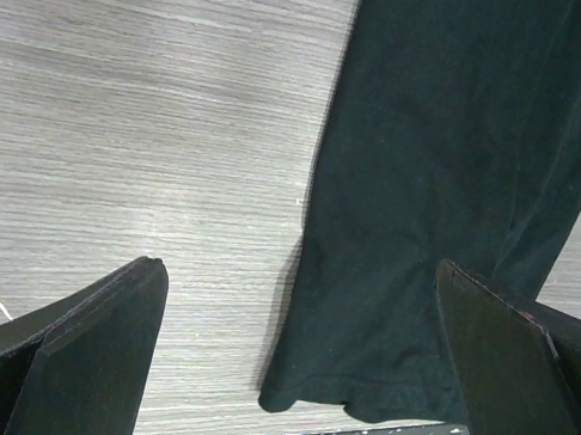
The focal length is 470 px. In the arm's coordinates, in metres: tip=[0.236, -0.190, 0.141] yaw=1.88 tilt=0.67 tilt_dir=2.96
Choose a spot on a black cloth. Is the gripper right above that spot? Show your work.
Black cloth: pixel (502, 38)
Spot straight below the gripper: (223, 182)
Gap right in the image ≈ 0.178 m
Gap up in the image ≈ 0.080 m
Image right, in the arm's axes = (cos(yaw), sin(yaw)) = (cos(1.88), sin(1.88)) = (-0.304, 0.953)
Image up, in the arm's axes = (-sin(yaw), cos(yaw)) = (-0.953, -0.304)
Move = gap right × image right + gap up × image up = 0.178 × (-0.304, 0.953) + 0.080 × (-0.953, -0.304) = (-0.130, 0.145) m
Goal = tip + move = (0.236, -0.190) + (-0.130, 0.145) = (0.106, -0.045) m
Distance to move = √((-0.130)² + 0.145²) = 0.195 m
Lined up (within 0.02 m)? 0.195 ≥ 0.02, so no
